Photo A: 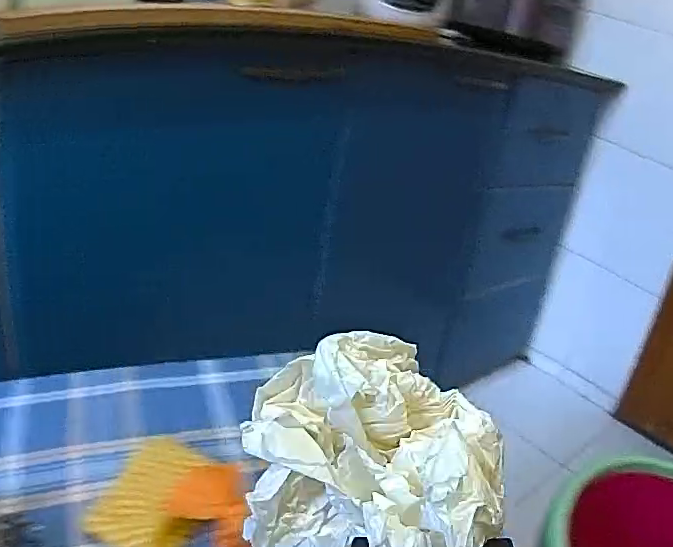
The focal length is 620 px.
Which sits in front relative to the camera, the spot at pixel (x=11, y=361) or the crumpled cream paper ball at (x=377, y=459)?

The crumpled cream paper ball at (x=377, y=459)

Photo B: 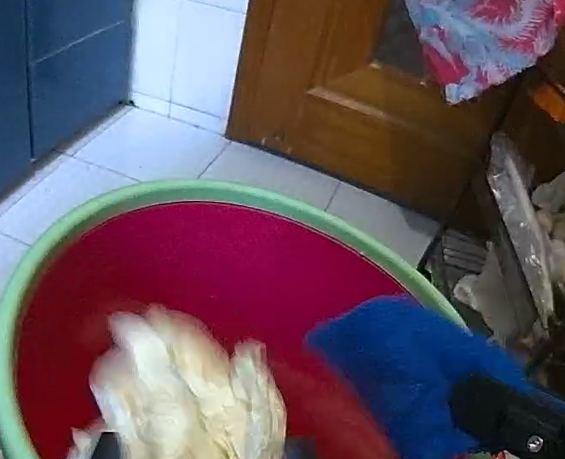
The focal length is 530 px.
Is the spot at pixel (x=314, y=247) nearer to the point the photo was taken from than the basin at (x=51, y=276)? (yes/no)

No

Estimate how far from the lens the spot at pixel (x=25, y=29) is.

860 mm

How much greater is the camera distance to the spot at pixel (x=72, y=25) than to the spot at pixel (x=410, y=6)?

162 mm

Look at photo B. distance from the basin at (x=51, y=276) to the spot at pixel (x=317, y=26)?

995 mm

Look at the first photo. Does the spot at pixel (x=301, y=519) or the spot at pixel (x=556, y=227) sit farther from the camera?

The spot at pixel (x=556, y=227)

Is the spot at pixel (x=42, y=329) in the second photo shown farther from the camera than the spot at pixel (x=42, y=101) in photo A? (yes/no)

No

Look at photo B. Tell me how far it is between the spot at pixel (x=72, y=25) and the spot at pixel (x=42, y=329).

959 mm

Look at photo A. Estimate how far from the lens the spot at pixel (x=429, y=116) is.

963 mm

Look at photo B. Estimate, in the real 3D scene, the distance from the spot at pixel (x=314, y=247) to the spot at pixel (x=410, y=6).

670 mm

